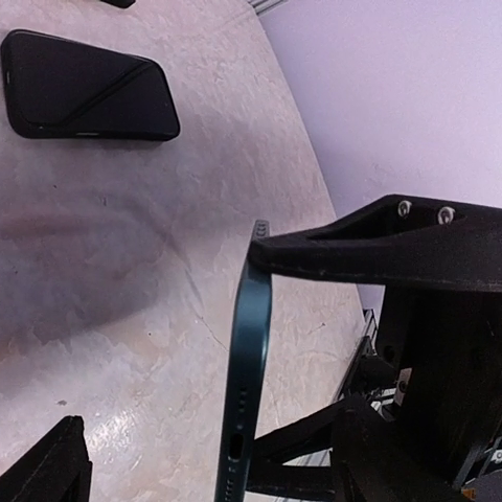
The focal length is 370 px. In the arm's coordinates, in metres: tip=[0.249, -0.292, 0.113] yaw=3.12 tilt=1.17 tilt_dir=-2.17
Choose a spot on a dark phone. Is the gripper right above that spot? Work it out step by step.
Dark phone: pixel (68, 89)
Spot straight below the gripper: (35, 416)
Error right in the picture ≈ -0.022 m (measured in the arm's xy plane; from this camera angle, the point appears right of the landing spot)
Error up in the picture ≈ 0.188 m
Picture right, in the arm's axes = (cos(yaw), sin(yaw)) = (cos(3.12), sin(3.12)) = (-1.000, 0.022)
Picture up, in the arm's axes = (-sin(yaw), cos(yaw)) = (-0.022, -1.000)
Move = error right × picture right + error up × picture up = -0.022 × (-1.000, 0.022) + 0.188 × (-0.022, -1.000) = (0.018, -0.188) m
Goal = tip + move = (0.249, -0.292) + (0.018, -0.188) = (0.267, -0.480) m
Distance to move = √(0.018² + (-0.188)²) = 0.189 m
Lined up (within 0.02 m)? 0.189 ≥ 0.02, so no
